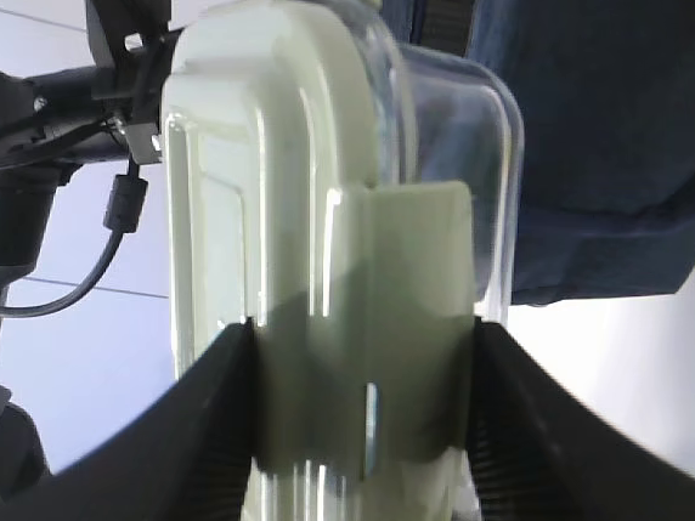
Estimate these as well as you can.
Looking at the spot at (599,437) and the spot at (114,396), what sits nearer the lens is the spot at (599,437).
The camera sees the spot at (241,54) at a depth of 10.9cm.
The estimated depth of the spot at (683,358) from the camera is 36.7cm.
